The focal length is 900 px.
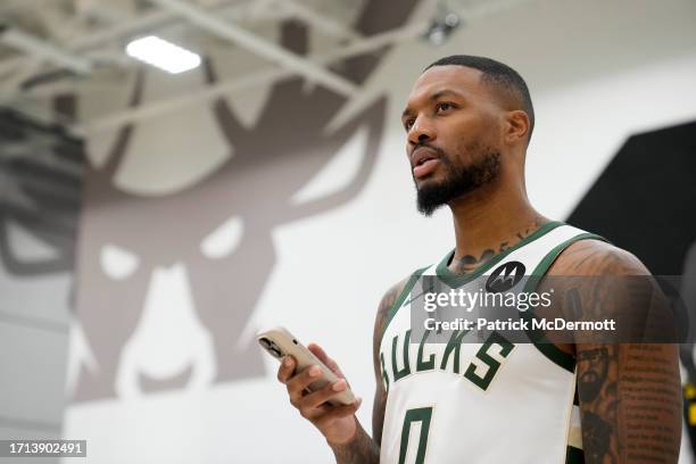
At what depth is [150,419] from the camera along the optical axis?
20.9 feet

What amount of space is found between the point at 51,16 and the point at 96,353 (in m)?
2.47

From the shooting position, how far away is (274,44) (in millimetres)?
6121

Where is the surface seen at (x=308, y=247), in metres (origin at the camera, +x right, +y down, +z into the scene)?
(-0.26, 0.10, 5.96)

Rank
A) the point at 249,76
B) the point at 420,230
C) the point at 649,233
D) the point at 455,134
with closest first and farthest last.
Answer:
1. the point at 455,134
2. the point at 649,233
3. the point at 420,230
4. the point at 249,76

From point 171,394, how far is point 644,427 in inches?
204

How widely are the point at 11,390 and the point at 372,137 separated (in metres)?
3.18

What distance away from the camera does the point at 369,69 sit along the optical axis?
595cm

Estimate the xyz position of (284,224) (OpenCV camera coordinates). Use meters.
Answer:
(-0.43, -0.05, 6.10)

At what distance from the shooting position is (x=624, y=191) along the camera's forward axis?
4.72m

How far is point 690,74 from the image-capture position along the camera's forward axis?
464 centimetres

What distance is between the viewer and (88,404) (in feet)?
22.0

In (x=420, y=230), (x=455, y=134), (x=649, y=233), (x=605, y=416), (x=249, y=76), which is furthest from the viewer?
(x=249, y=76)

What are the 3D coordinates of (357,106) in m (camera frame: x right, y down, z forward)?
(0.06, -0.83, 5.93)

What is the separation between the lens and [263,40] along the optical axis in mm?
5734

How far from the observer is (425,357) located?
1808 mm

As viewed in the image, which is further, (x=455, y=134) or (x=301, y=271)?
(x=301, y=271)

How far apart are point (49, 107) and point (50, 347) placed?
205 cm

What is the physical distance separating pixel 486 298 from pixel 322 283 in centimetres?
407

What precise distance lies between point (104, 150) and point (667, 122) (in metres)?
4.44

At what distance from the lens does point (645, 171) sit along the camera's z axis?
470cm

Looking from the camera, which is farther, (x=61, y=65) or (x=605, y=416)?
(x=61, y=65)

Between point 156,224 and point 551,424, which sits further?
point 156,224
